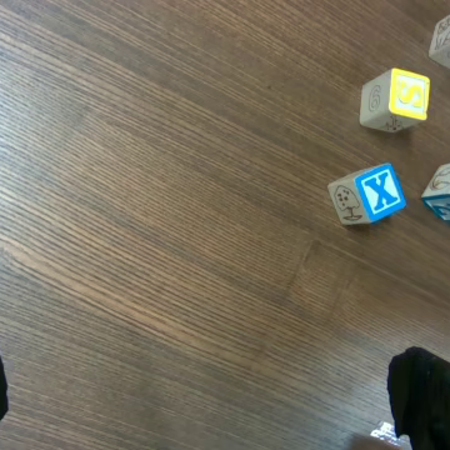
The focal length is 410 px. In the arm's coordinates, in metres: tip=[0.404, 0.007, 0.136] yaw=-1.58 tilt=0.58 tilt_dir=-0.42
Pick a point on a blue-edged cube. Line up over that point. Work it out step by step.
Blue-edged cube: at (366, 193)
Going straight down, the gripper lands at: (138, 301)
Gap right in the image ~ 0.133 m
Gap up in the image ~ 0.065 m
Image right, in the arm's axes = (cos(yaw), sin(yaw)) = (cos(-1.58), sin(-1.58)) = (-0.009, -1.000)
Image up, in the arm's axes = (-sin(yaw), cos(yaw)) = (1.000, -0.009)
Move = gap right * image right + gap up * image up = 0.133 * (-0.009, -1.000) + 0.065 * (1.000, -0.009) = (0.064, -0.134) m
Goal = tip + move = (0.404, 0.007) + (0.064, -0.134) = (0.468, -0.127) m
Length of the move = sqrt(0.064**2 + (-0.134)**2) = 0.148 m
Lined up already (within 0.02 m)? 0.148 >= 0.02, so no
